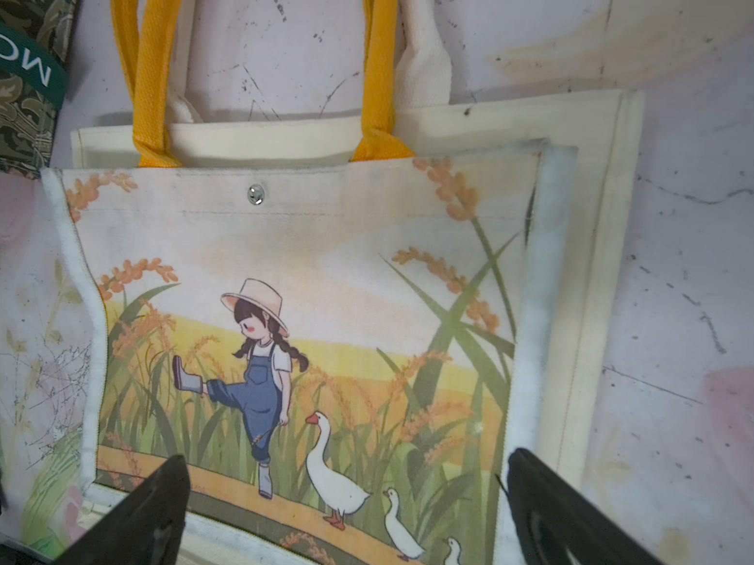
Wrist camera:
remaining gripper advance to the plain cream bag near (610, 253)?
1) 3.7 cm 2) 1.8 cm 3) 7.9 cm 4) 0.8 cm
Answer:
3)
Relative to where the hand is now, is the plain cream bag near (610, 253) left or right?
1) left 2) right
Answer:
2)
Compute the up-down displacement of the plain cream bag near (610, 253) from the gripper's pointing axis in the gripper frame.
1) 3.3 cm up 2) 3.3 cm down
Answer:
1)
